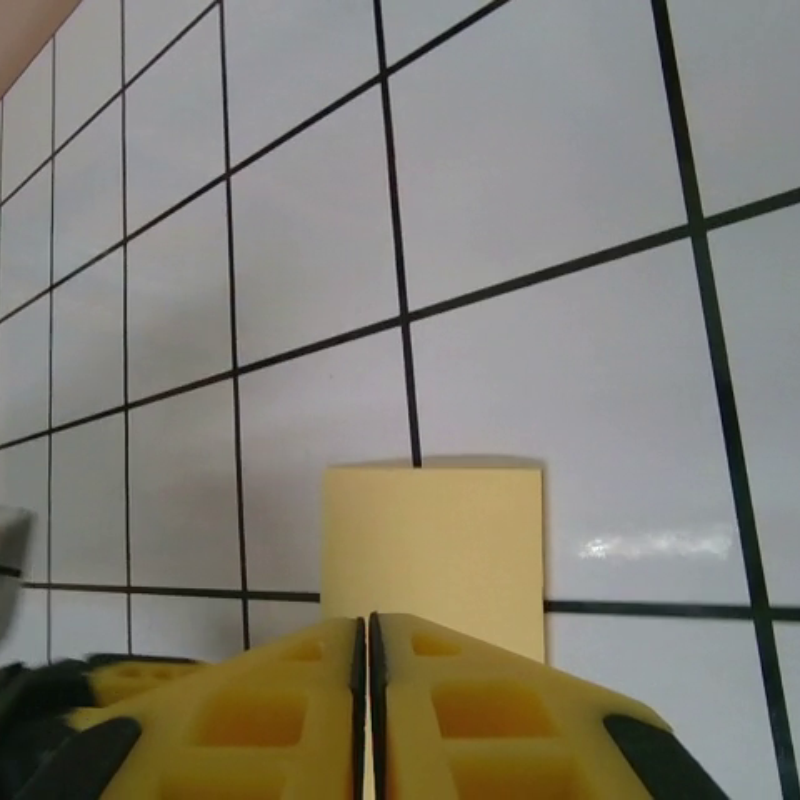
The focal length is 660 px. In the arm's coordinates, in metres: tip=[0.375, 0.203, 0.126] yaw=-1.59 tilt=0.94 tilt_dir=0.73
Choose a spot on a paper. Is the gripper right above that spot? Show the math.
Paper: pixel (434, 542)
Spot straight below the gripper: (657, 583)
Gap right in the picture ≈ -0.072 m
Gap up in the picture ≈ 0.011 m
Picture right, in the arm's axes = (cos(yaw), sin(yaw)) = (cos(-1.59), sin(-1.59)) = (-0.019, -1.000)
Picture up, in the arm's axes = (-sin(yaw), cos(yaw)) = (1.000, -0.019)
Move = gap right × picture right + gap up × picture up = -0.072 × (-0.019, -1.000) + 0.011 × (1.000, -0.019) = (0.012, 0.072) m
Target = tip + move = (0.375, 0.203) + (0.012, 0.072) = (0.387, 0.275) m
Length of the move = √(0.012² + 0.072²) = 0.073 m
Lined up (within 0.02 m)? 0.073 ≥ 0.02, so no
